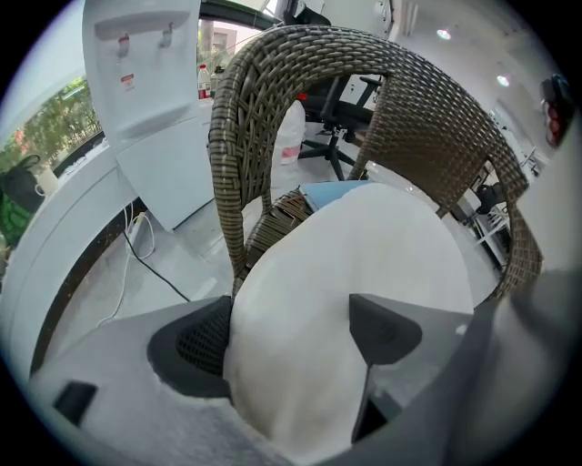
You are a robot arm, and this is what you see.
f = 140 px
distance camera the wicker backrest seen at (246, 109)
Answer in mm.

roughly 81 mm

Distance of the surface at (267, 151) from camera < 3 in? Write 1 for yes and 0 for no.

0

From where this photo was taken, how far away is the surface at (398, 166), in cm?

roughly 22.7 cm

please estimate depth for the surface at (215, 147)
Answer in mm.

roughly 76 mm

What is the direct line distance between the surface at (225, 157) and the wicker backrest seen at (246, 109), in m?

roughly 0.043 m

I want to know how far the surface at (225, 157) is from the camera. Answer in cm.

roughly 8.0 cm

